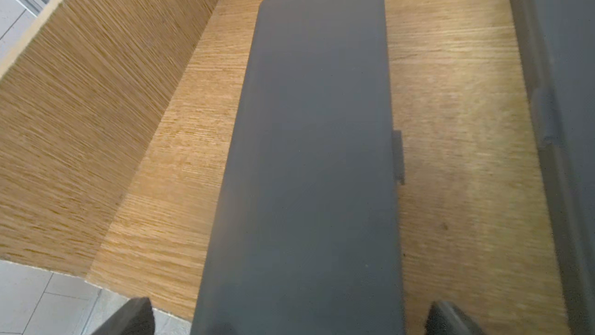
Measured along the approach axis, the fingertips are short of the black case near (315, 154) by 4.0 cm.
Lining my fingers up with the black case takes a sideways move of 0.9 cm to the right.
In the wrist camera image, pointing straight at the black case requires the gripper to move up.
